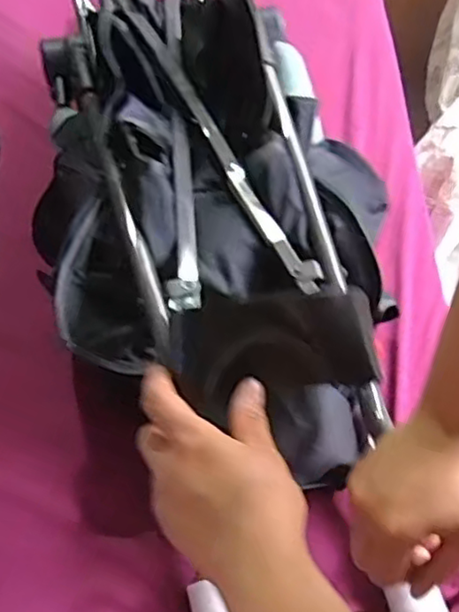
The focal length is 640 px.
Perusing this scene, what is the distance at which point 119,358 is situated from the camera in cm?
61.2

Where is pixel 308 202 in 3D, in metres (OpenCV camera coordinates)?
(0.077, -0.091, 0.648)

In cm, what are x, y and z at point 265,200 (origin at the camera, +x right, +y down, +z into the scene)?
(3.7, -9.4, 65.5)

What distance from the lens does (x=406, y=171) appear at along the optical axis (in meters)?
0.968

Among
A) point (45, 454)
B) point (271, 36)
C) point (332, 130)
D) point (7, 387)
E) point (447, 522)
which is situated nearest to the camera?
point (447, 522)

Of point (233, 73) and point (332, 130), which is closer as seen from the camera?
point (233, 73)

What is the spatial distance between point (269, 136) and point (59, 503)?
43.0 centimetres

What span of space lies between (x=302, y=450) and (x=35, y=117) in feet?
2.294

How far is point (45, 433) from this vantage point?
70.5cm

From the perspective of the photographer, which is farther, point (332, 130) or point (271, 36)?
point (332, 130)

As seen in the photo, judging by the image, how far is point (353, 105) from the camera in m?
1.037

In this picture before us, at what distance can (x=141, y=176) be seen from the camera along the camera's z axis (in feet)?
2.049

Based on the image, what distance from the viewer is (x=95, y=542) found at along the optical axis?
0.614m

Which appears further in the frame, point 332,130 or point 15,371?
point 332,130

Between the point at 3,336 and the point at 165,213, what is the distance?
0.296m

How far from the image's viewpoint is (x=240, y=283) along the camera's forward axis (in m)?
0.618

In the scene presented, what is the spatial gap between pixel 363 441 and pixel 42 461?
1.112 ft

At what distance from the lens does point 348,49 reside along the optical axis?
3.739 feet

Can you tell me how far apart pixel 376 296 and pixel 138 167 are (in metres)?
0.247

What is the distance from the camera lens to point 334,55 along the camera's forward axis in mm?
1107

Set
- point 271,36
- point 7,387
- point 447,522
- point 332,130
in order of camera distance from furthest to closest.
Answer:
point 332,130 → point 271,36 → point 7,387 → point 447,522

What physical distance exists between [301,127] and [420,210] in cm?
24.1

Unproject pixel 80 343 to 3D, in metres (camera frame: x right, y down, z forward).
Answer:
(-0.136, 0.040, 0.614)
